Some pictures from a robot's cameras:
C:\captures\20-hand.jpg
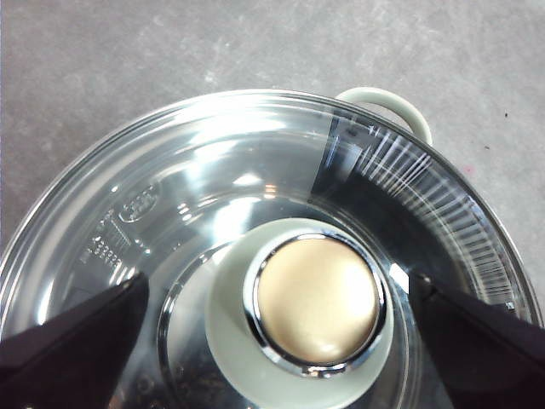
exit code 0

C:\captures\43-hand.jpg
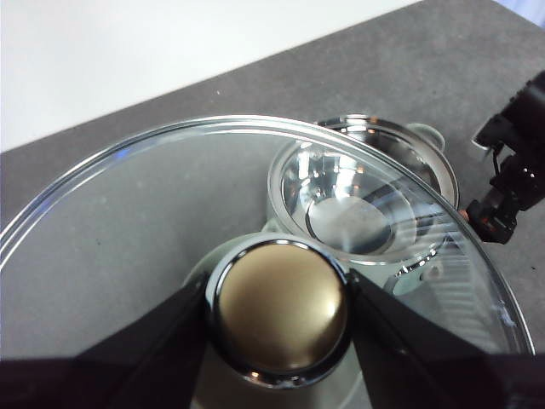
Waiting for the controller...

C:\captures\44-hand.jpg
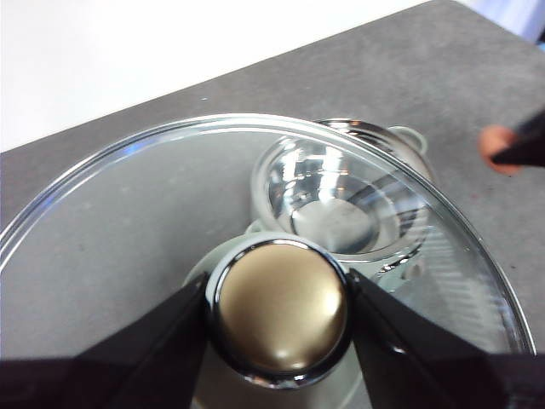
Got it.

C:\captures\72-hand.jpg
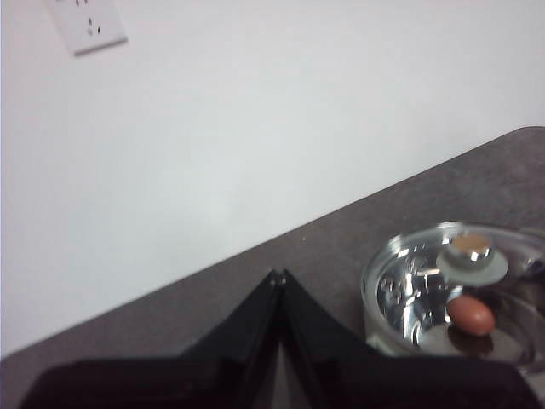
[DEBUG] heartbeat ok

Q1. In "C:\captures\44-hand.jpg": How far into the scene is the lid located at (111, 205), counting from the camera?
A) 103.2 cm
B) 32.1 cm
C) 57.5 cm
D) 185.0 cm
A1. C

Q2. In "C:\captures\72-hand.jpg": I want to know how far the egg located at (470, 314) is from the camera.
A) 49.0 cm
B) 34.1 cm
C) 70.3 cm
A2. A

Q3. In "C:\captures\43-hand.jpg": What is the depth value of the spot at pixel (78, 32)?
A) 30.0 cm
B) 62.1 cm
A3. B

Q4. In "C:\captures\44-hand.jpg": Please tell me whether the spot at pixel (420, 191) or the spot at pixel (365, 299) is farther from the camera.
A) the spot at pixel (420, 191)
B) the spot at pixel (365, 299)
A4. A

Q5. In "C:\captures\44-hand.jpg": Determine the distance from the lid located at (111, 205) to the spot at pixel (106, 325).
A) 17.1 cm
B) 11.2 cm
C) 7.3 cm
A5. A

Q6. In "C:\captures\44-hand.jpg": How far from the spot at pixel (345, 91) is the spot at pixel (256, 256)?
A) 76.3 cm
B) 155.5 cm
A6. A

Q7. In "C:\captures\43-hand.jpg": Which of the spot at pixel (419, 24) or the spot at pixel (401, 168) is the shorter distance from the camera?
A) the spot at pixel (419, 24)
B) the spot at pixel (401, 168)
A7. B

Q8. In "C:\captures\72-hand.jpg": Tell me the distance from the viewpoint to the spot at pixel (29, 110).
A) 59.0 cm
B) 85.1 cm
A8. A

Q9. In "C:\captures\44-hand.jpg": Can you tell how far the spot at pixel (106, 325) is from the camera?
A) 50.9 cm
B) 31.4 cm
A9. A

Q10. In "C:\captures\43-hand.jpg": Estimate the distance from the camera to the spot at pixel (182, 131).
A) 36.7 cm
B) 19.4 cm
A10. B

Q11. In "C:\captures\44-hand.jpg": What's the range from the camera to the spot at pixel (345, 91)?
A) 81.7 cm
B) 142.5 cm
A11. A

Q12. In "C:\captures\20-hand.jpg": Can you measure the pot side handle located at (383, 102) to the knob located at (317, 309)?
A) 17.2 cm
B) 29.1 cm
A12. A

